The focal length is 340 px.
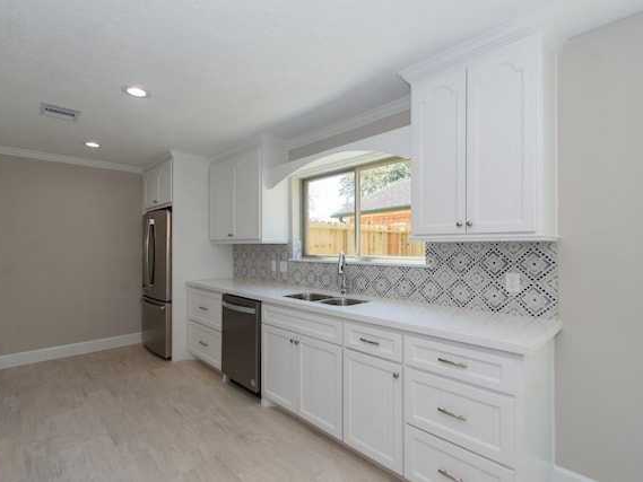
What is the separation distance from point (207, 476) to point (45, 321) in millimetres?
3141

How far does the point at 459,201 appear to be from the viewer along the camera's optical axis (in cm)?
188

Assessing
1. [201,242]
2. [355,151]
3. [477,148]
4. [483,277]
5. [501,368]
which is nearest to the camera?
[501,368]

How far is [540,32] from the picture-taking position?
1.61 metres

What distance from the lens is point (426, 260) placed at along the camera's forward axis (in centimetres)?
240

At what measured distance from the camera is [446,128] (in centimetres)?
192

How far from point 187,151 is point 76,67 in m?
1.84

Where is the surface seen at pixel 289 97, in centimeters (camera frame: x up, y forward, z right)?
(103, 245, -23)

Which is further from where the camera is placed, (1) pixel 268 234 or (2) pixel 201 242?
(2) pixel 201 242

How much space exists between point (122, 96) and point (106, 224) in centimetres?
243

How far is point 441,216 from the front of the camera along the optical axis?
1956 millimetres

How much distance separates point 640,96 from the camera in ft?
5.41

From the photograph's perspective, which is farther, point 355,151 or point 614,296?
point 355,151

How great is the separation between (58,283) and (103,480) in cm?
286

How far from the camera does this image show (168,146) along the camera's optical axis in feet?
11.8

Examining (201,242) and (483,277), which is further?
(201,242)

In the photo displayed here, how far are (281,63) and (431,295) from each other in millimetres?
1741

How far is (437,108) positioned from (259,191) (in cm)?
189

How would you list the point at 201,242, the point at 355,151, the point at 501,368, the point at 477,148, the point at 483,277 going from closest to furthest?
the point at 501,368 < the point at 477,148 < the point at 483,277 < the point at 355,151 < the point at 201,242

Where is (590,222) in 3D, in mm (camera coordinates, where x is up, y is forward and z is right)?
(91, 1775, 1345)

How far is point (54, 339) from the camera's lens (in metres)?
3.86

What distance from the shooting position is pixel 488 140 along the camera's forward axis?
1.77 meters

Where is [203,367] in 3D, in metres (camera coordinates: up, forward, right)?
(-1.36, 3.66, -1.27)
